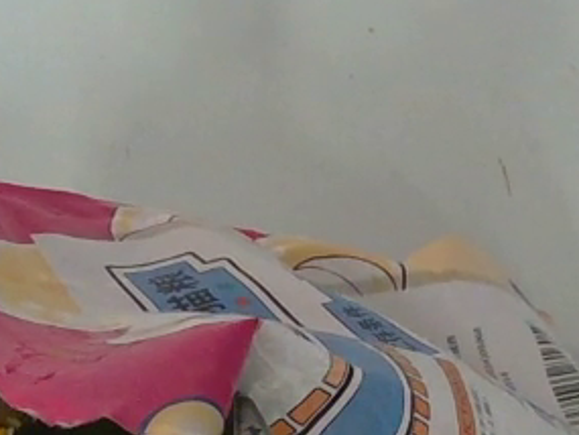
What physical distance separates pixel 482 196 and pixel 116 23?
0.311 meters

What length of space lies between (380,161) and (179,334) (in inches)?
15.96

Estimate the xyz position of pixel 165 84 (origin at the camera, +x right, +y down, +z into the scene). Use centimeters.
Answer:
(-8.7, -9.0, 61.2)

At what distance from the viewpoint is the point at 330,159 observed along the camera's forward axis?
1.788 feet

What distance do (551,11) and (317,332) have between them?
456mm

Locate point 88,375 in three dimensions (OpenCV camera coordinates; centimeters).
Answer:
(-3.0, 2.3, 12.7)

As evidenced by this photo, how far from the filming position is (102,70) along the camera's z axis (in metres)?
0.633

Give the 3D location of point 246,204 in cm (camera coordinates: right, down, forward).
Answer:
(-2.7, -0.7, 53.9)

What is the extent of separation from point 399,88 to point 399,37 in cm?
4.2

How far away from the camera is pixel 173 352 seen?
13.2cm

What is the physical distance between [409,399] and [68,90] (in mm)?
515

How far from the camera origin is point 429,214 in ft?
1.664

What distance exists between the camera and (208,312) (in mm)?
159

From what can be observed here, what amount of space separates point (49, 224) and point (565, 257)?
0.354 metres

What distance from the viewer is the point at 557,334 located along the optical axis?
1.476 ft

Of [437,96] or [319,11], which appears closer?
[437,96]

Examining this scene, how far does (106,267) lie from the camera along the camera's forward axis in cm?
16.8

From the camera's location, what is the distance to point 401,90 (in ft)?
1.843

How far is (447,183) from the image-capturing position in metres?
0.516
